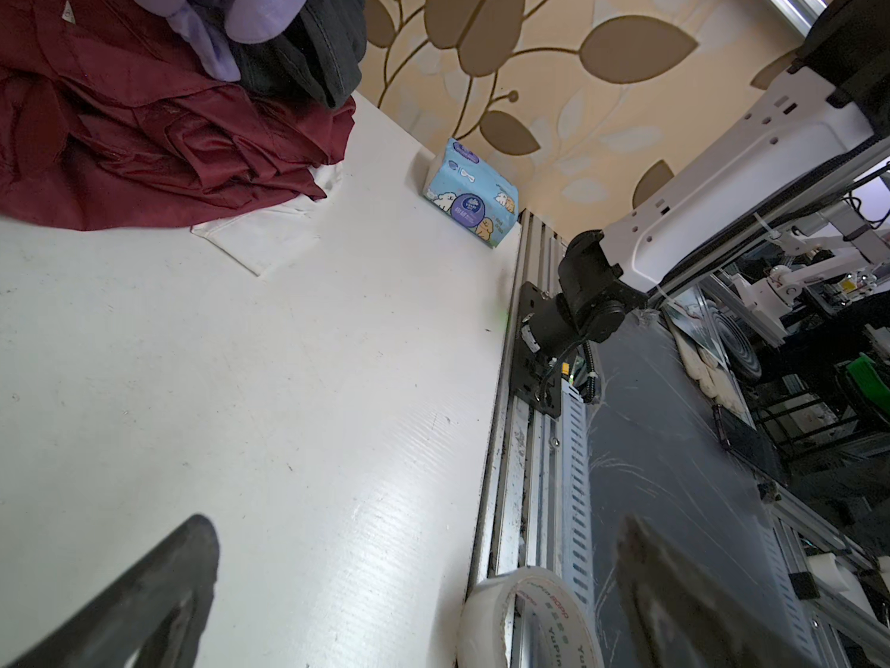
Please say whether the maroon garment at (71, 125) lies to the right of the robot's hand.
nope
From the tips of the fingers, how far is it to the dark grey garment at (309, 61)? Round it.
About 37 cm from the dark grey garment at (309, 61).
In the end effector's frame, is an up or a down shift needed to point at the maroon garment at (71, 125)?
For pointing at the maroon garment at (71, 125), the required vertical shift in gripper coordinates is up.
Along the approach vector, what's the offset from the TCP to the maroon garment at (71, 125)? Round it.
Looks like 25 cm.
